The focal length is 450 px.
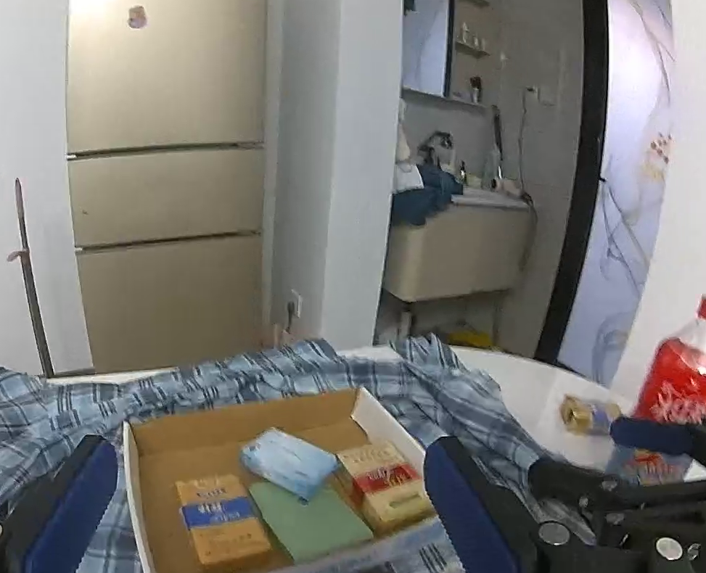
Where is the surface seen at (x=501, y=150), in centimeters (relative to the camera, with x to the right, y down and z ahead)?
(81.7, -73.0, 224.6)

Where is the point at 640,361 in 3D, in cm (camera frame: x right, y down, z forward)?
(46.2, 10.5, 59.3)

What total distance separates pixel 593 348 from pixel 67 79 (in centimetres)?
230.2

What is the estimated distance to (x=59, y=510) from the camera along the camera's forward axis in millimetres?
64

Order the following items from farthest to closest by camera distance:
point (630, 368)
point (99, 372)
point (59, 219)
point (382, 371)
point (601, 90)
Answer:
point (601, 90), point (59, 219), point (99, 372), point (630, 368), point (382, 371)

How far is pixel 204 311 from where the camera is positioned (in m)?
1.239

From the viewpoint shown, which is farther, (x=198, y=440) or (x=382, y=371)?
(x=382, y=371)

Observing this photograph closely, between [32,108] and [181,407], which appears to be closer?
[181,407]

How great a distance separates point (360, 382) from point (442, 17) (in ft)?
6.761

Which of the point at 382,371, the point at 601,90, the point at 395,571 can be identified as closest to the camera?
the point at 395,571

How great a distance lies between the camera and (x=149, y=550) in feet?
0.806

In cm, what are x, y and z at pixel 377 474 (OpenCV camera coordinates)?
(2.5, 16.0, 36.0)

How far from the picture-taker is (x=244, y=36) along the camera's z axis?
103.1cm

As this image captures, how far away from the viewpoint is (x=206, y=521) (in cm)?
28.3

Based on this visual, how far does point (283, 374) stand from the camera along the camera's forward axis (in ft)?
1.713

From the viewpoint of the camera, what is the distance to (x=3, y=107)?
3.597 feet

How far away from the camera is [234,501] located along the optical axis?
31.0 centimetres

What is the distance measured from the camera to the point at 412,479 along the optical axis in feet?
1.174

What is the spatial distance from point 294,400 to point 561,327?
2.007 meters

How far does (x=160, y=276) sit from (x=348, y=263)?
65.2cm

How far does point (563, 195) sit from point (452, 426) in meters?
1.890

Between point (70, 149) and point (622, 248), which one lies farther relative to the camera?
point (622, 248)

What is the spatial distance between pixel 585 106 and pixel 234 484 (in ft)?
7.084
